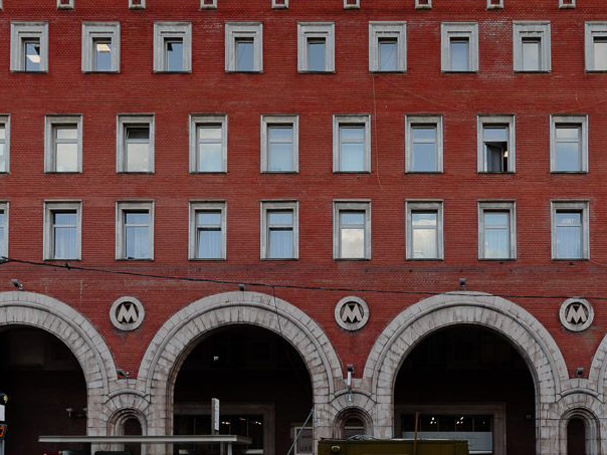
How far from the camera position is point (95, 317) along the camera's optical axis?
1531 inches

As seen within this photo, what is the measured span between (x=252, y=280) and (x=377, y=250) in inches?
166

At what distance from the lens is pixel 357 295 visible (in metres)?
38.9

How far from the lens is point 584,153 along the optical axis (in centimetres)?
3952

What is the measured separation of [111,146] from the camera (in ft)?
131

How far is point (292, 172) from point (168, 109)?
4697mm

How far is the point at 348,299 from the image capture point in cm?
3880

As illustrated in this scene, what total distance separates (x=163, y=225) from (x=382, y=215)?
7.28 meters

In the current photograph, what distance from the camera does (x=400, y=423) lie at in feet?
145

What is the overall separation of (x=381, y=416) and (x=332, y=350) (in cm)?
264

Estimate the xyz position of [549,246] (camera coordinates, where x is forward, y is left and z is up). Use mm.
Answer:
(39039, -8086, -628)

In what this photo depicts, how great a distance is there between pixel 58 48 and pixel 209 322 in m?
10.6

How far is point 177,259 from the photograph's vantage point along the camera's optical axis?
39.3m

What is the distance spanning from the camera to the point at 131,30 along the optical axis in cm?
4031

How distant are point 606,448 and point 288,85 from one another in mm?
15715

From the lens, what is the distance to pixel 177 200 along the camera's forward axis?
39.6 metres

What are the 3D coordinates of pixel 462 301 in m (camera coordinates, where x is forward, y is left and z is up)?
(38.57, -5.18, -2.42)

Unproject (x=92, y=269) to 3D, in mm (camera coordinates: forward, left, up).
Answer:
(39080, 6904, -1384)
